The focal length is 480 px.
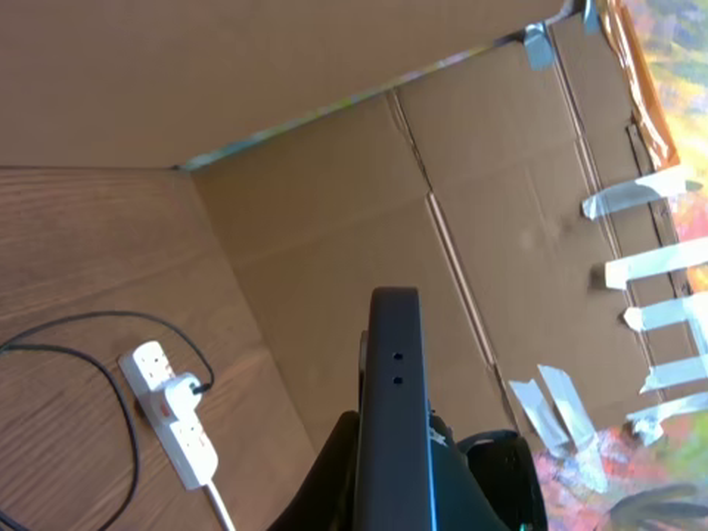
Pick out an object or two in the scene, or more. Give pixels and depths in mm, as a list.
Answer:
- cardboard wall [413,192]: 935 mm
- dark slab [398,387]: 87 mm
- socket [168,413]: 632 mm

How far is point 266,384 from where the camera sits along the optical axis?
979 millimetres

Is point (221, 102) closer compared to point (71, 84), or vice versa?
point (71, 84)

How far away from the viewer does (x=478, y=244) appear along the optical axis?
93.5 centimetres

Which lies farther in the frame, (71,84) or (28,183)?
(28,183)

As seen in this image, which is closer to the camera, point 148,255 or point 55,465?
point 55,465

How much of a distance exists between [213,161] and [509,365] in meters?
0.734

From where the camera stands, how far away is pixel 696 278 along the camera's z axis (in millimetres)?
893

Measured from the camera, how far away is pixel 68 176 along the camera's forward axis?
2.231 ft

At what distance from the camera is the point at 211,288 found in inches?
36.28

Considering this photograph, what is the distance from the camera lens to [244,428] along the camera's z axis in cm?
84.8

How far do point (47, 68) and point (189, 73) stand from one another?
13.7 cm

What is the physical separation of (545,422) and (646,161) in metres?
0.569

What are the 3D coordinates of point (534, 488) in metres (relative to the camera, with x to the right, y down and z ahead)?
(0.107, 0.132, 0.273)

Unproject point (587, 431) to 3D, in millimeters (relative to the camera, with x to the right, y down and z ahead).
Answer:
(500, 355, 976)

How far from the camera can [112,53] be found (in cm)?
41.9

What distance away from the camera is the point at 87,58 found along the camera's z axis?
0.413 metres

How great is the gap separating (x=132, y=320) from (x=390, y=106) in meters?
0.579
